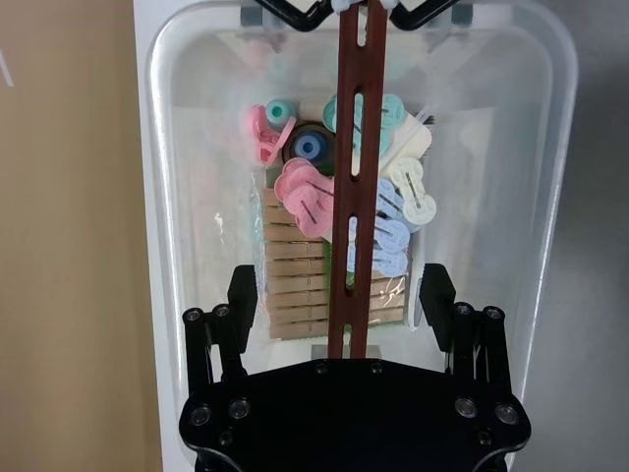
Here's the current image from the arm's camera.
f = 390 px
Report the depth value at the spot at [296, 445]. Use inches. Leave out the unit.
3.9
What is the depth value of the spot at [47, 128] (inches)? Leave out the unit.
14.7
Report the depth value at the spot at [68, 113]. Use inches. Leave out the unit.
14.5
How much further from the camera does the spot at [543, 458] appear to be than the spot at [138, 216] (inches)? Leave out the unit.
27.9
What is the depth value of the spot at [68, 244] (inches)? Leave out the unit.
16.1
